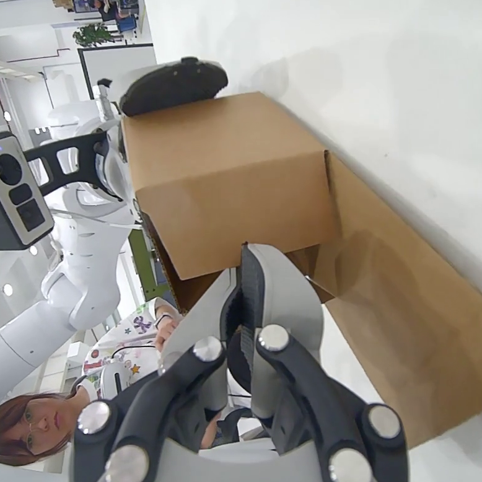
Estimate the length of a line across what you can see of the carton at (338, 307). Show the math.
Real size ≈ 18.9 cm
Endpoints: (137, 117), (460, 423)
Apparent size = √((460 - 137)² + (423 - 117)²) = 445 px
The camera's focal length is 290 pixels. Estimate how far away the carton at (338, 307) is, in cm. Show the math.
Distance from the camera = focal length · real size / apparent size = 290 · 18.9 / 445 = 12.3 cm
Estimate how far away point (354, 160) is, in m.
0.111
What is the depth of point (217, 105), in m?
0.156
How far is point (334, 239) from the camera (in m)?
0.136
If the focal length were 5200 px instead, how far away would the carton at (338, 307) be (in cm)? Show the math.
Distance from the camera = focal length · real size / apparent size = 5200 · 18.9 / 445 = 220.9 cm
